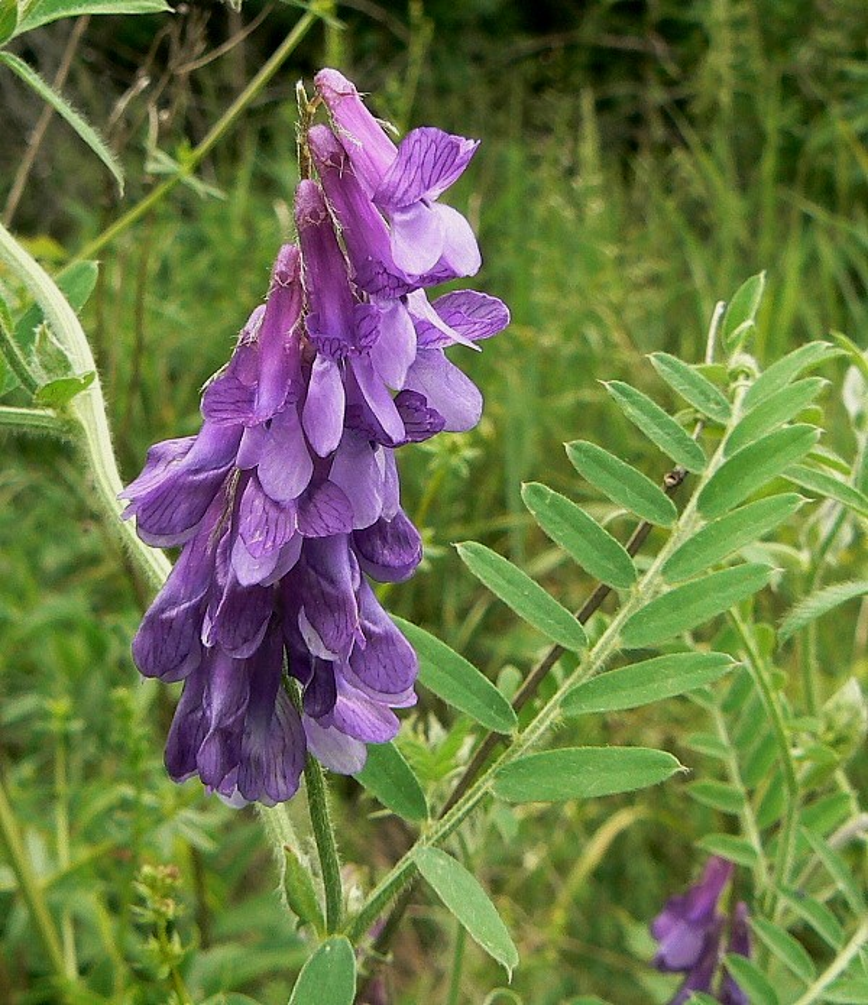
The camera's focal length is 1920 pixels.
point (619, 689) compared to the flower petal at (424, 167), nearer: The flower petal at (424, 167)
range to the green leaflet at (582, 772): 194 mm
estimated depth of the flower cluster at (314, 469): 176 mm
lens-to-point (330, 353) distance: 173 mm
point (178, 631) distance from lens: 181 mm
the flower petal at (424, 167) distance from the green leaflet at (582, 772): 64 mm
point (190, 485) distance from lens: 179 mm
